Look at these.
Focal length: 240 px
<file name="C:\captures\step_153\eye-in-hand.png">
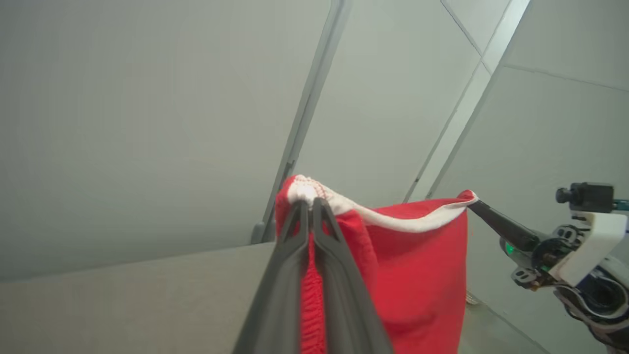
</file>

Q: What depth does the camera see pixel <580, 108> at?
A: The depth is 85.6 centimeters.
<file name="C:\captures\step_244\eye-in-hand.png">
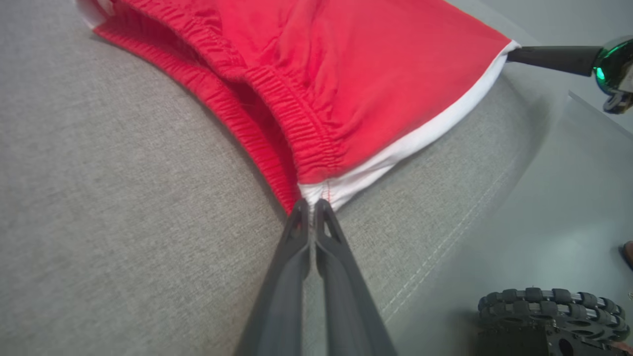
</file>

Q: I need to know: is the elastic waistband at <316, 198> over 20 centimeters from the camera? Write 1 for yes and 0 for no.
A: 0
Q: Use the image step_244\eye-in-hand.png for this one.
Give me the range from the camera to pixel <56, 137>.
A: About 10.5 centimeters from the camera.
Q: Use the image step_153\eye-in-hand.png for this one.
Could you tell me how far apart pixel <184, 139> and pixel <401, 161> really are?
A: About 104.6 centimeters.
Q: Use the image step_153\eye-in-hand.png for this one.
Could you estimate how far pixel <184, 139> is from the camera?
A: The camera is 57.6 centimeters from pixel <184, 139>.
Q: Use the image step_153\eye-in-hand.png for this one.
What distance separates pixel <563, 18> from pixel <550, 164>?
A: Somewhere around 59.8 centimeters.
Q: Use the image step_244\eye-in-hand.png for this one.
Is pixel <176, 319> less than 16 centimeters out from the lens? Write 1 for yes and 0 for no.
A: 1
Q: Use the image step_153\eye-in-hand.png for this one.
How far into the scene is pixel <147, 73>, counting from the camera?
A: Around 47.4 centimeters.
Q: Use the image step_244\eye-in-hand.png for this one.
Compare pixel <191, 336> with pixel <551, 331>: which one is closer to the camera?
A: Should be pixel <191, 336>.
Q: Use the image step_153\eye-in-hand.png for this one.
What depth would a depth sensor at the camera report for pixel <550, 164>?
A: Somewhere near 91.7 centimeters.
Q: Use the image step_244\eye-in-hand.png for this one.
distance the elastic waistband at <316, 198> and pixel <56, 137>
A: That's roughly 12.3 centimeters.
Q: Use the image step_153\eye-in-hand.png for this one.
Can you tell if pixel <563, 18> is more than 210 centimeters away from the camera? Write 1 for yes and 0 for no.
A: 0
